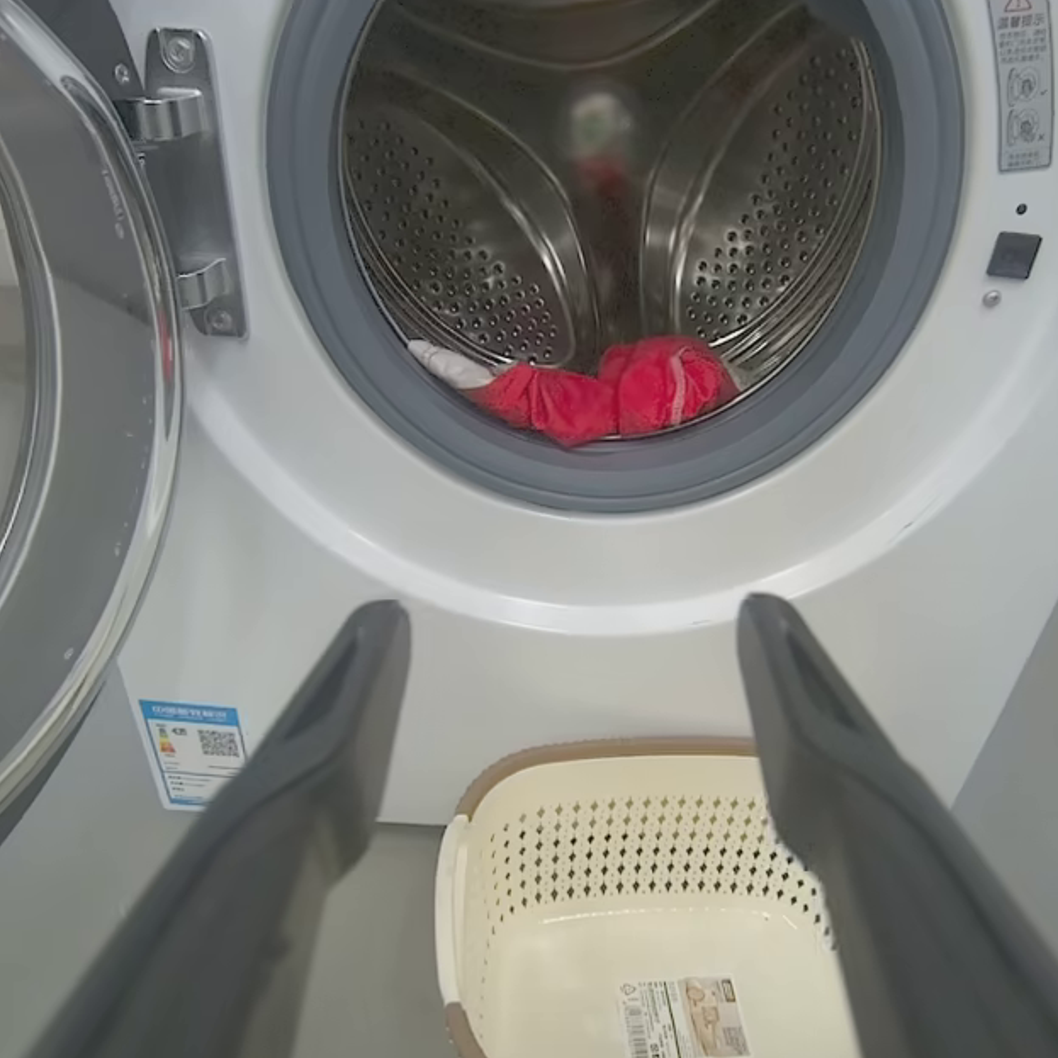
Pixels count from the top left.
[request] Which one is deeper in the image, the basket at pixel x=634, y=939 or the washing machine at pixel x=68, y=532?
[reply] The basket
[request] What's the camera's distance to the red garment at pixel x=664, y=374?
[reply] 52.5 centimetres
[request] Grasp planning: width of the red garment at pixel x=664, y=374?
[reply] 7.0 centimetres
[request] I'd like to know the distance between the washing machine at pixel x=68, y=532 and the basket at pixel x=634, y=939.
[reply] 46.8 centimetres
